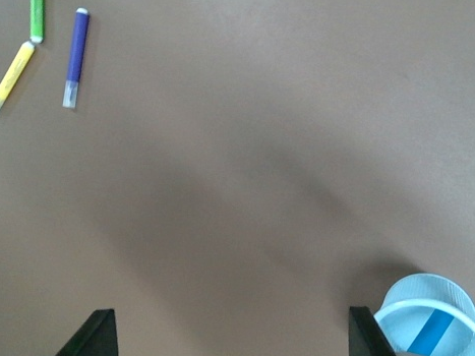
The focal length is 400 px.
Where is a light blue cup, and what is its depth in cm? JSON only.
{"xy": [426, 316], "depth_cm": 34.6}
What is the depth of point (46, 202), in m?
0.55
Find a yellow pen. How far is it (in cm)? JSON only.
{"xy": [26, 49], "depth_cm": 56.0}
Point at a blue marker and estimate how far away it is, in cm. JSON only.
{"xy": [78, 39], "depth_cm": 52.0}
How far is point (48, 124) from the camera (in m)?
0.55
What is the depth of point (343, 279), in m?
0.39
